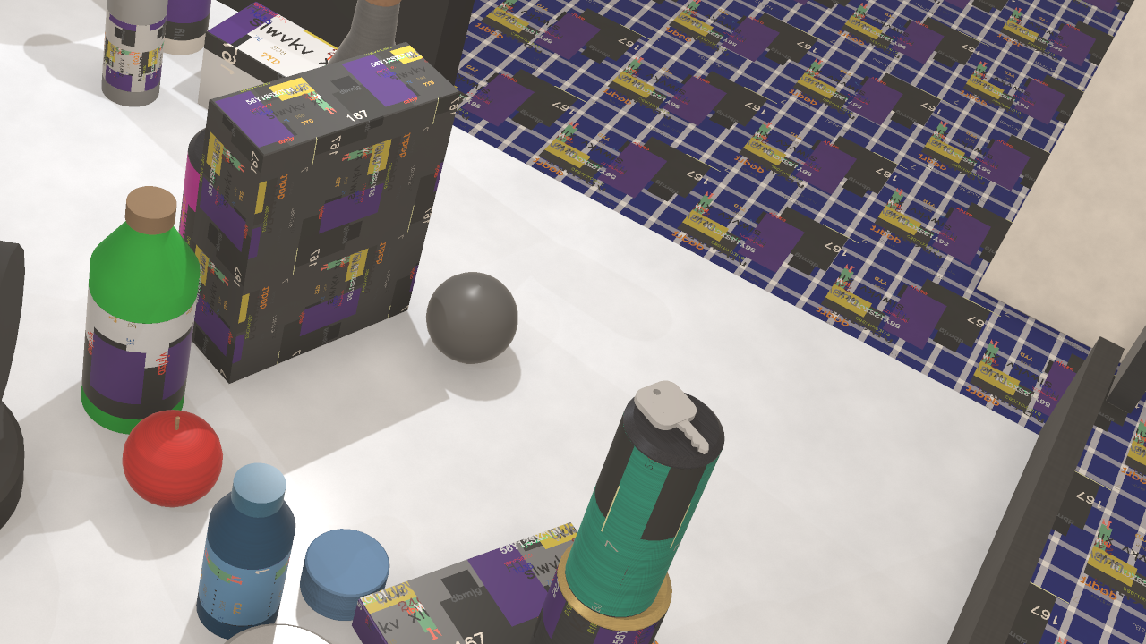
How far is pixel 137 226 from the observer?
1.048 m

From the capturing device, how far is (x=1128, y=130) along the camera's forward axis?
2.540 metres

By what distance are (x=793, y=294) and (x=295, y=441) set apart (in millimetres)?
1611

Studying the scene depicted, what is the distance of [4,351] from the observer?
1001 millimetres

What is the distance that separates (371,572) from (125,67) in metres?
0.504

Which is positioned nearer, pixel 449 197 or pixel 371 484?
pixel 371 484

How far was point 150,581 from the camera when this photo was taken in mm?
1069

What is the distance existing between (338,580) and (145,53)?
0.502m

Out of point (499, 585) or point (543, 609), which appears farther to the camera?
point (499, 585)

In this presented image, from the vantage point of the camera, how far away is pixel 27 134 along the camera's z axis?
133.2cm

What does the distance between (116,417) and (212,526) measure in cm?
17.0

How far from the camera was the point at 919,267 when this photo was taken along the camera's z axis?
2.819 m

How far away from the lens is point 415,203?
3.957ft

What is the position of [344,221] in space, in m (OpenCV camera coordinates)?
(-0.154, -0.068, 1.163)

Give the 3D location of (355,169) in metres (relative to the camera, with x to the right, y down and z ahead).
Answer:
(-0.142, -0.100, 1.133)

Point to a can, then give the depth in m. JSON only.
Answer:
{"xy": [640, 512], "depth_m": 0.879}

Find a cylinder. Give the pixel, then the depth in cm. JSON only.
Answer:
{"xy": [342, 571], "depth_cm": 107.5}

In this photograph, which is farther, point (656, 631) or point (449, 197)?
point (449, 197)

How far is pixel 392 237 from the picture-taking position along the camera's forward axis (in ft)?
3.985
